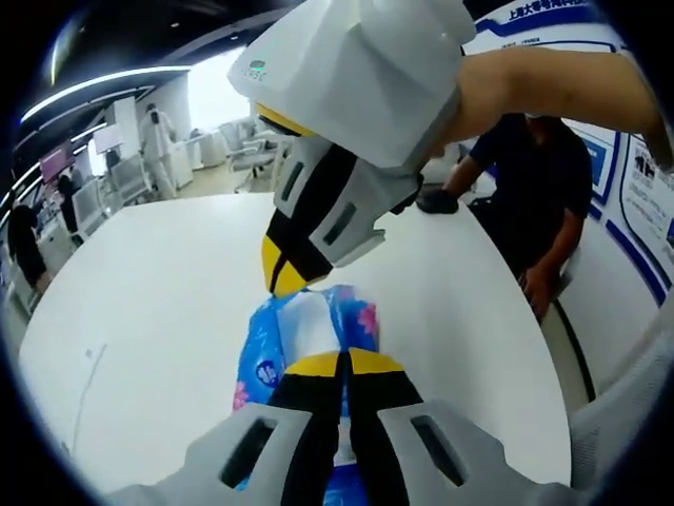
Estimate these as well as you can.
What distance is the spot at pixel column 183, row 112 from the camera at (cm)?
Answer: 301.4 centimetres
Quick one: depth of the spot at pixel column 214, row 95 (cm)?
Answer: 317.4 centimetres
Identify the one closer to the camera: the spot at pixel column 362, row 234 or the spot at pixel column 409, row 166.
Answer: the spot at pixel column 409, row 166
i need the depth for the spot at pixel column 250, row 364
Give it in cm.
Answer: 12.6 centimetres
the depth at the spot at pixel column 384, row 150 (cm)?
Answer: 6.5 centimetres
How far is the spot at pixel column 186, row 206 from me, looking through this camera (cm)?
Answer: 46.0 centimetres
